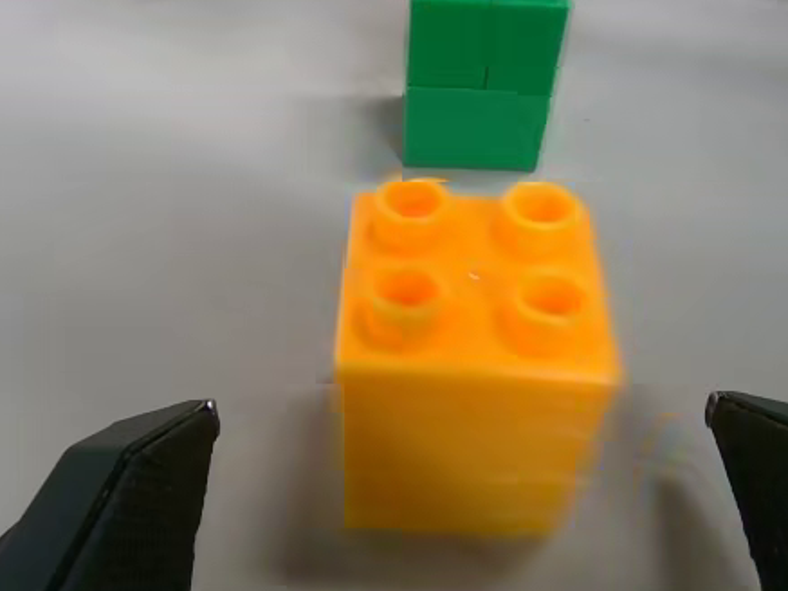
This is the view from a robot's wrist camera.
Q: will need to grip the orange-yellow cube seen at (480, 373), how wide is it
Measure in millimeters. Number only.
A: 31
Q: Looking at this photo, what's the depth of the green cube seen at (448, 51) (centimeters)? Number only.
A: 13.9
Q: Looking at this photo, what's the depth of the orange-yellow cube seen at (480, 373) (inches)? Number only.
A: 3.1
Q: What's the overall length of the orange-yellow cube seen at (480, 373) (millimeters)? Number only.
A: 46
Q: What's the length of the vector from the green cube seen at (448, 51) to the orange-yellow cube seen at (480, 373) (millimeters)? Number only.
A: 88
